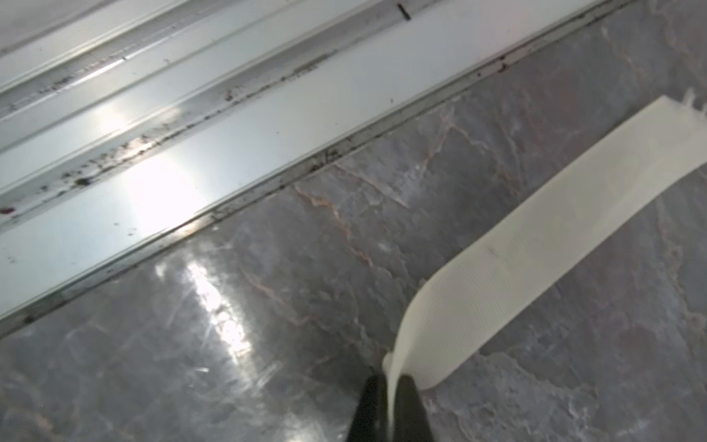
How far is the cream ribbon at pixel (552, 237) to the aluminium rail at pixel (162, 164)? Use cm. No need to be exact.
roughly 12 centimetres
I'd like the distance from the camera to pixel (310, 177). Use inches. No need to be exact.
roughly 4 inches
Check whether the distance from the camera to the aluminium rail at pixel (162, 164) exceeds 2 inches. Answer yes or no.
yes
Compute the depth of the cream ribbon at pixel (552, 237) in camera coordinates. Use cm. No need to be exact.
roughly 9 centimetres
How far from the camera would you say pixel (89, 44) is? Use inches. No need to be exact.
roughly 5 inches
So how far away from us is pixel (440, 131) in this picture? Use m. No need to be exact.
roughly 0.09 metres
